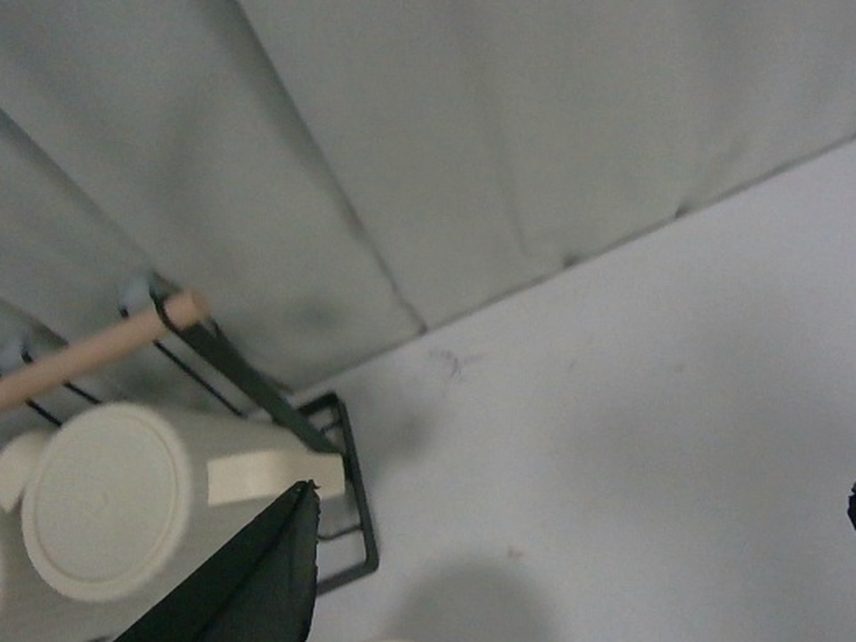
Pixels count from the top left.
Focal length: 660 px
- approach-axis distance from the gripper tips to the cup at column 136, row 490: 10.7 cm
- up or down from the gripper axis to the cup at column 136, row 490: Down
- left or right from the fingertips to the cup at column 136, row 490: Left
